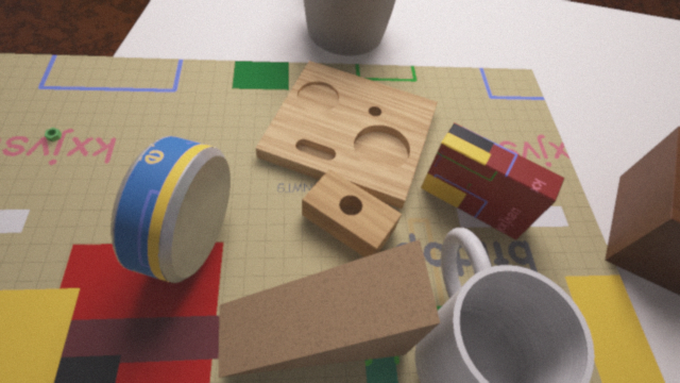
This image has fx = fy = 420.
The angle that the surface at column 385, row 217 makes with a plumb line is 90 degrees.
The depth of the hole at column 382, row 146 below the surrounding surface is 0.9cm.
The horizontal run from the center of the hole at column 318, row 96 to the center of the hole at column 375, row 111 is 5.0cm.
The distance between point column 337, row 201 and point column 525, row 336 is 14.5cm.
